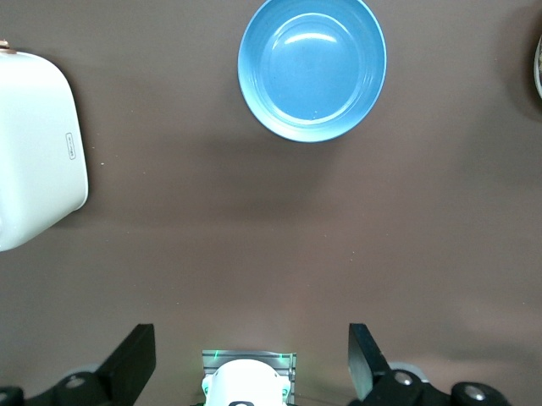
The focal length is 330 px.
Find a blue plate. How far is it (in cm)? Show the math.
Pixel: (312, 68)
Opposite edges: (237, 71), (385, 71)
Span in the image = 385 - 237 = 148 px
Physical span ≈ 19.8 cm
Depth = focal length · physical span / span in the image = 330 · 19.8 / 148 = 44.1 cm
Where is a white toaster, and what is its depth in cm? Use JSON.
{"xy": [34, 144], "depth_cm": 39.0}
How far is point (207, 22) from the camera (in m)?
0.437
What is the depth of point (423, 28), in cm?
43.8
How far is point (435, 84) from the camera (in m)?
0.466
